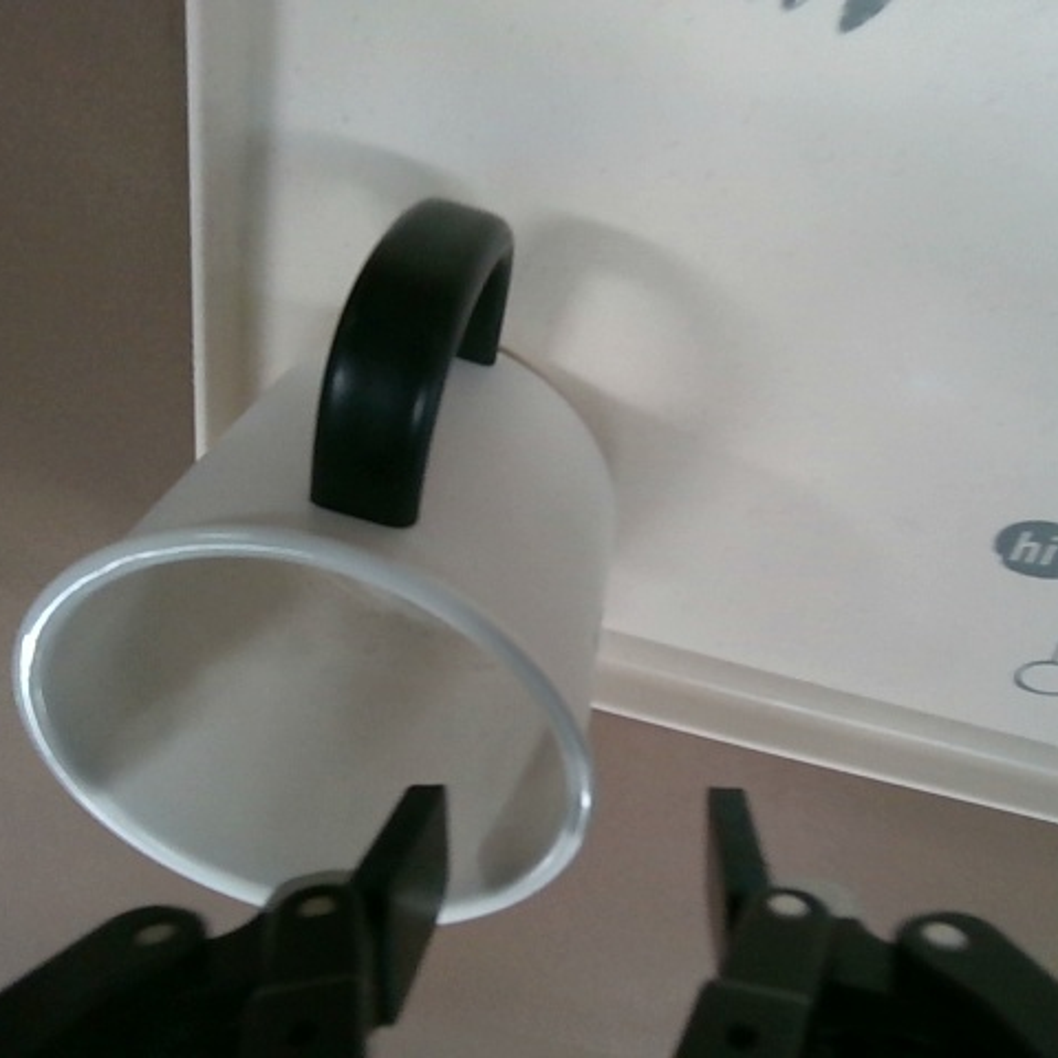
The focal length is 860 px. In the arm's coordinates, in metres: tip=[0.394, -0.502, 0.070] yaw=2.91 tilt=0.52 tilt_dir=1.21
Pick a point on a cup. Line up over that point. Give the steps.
Cup: pixel (239, 677)
Spot straight below the gripper: (607, 609)
Gap right in the image ≈ -0.073 m
Gap up in the image ≈ 0.021 m (as if seen from straight overhead; perspective puts the point's pixel below the landing spot)
Image right, in the arm's axes = (cos(yaw), sin(yaw)) = (cos(2.91), sin(2.91)) = (-0.973, 0.230)
Image up, in the arm's axes = (-sin(yaw), cos(yaw)) = (-0.230, -0.973)
Move = gap right × image right + gap up × image up = -0.073 × (-0.973, 0.230) + 0.021 × (-0.230, -0.973) = (0.066, -0.037) m
Target = tip + move = (0.394, -0.502) + (0.066, -0.037) = (0.460, -0.539) m
Distance to move = √(0.066² + (-0.037)²) = 0.076 m
Lined up before the move (within 0.02 m)? 0.076 ≥ 0.02, so no
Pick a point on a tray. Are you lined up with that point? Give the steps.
Tray: pixel (920, 303)
Spot straight below the gripper: (607, 609)
Gap right in the image ≈ 0.065 m
Gap up in the image ≈ 0.085 m
Image right, in the arm's axes = (cos(yaw), sin(yaw)) = (cos(2.91), sin(2.91)) = (-0.973, 0.230)
Image up, in the arm's axes = (-sin(yaw), cos(yaw)) = (-0.230, -0.973)
Move = gap right × image right + gap up × image up = 0.065 × (-0.973, 0.230) + 0.085 × (-0.230, -0.973) = (-0.083, -0.068) m
Target = tip + move = (0.394, -0.502) + (-0.083, -0.068) = (0.311, -0.570) m
Distance to move = √((-0.083)² + (-0.068)²) = 0.107 m
Lined up (within 0.02 m)? 0.107 ≥ 0.02, so no
